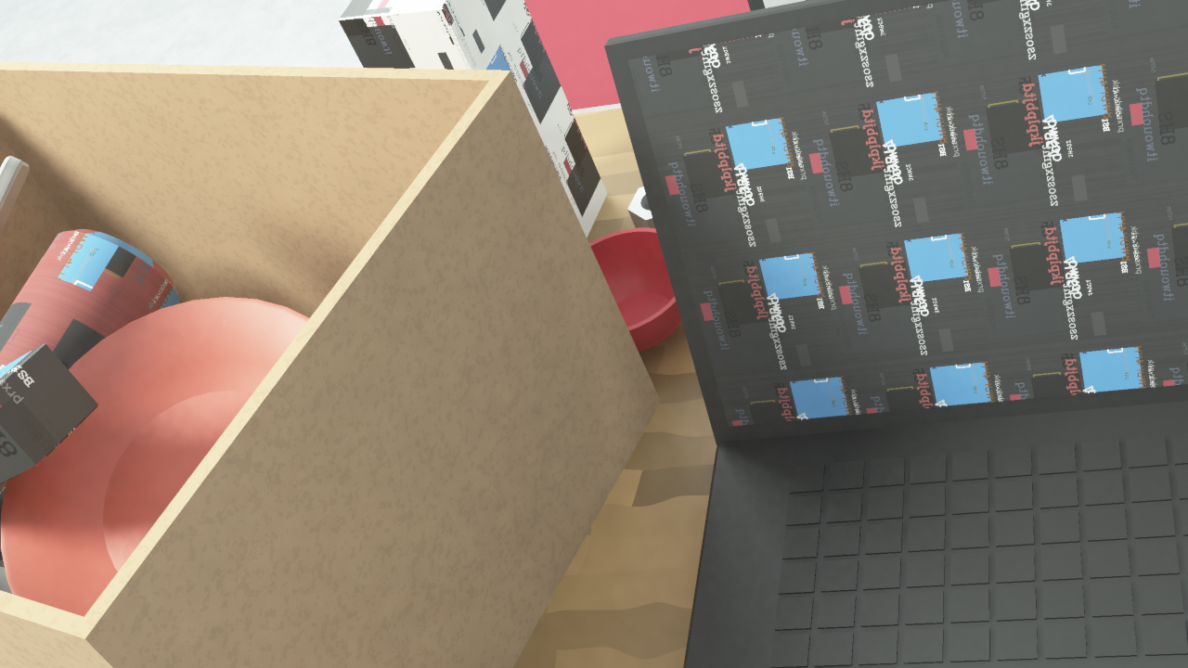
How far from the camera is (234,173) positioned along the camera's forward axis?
2.665ft

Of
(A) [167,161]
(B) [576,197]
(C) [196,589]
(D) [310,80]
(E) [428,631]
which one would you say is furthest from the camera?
(B) [576,197]

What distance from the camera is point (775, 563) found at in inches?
27.09

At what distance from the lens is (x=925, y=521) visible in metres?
0.68

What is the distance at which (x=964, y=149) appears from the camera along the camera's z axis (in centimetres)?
64.2

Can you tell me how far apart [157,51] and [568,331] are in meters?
2.85

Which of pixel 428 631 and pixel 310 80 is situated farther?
pixel 310 80

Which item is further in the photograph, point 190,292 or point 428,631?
point 190,292

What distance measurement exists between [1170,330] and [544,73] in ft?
1.25

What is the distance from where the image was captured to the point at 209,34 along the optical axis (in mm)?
3303

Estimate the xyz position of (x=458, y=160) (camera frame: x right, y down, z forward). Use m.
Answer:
(-0.057, -0.073, 0.637)

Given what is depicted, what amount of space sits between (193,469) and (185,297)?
232mm

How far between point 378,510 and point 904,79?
28.3 cm

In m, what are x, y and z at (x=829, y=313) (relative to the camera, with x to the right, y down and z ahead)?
(0.109, -0.010, 0.699)

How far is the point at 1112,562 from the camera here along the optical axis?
629 millimetres

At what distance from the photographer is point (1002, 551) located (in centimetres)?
65.1

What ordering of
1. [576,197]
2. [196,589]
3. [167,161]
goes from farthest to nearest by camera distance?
[576,197], [167,161], [196,589]

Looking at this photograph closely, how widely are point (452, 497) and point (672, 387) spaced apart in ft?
0.61

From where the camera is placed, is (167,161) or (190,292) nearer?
(167,161)

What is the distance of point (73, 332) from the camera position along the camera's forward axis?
0.81 metres

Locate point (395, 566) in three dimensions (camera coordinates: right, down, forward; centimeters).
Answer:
(-8.3, 9.7, 63.1)

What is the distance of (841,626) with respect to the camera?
652 millimetres

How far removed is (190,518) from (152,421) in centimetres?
24.1
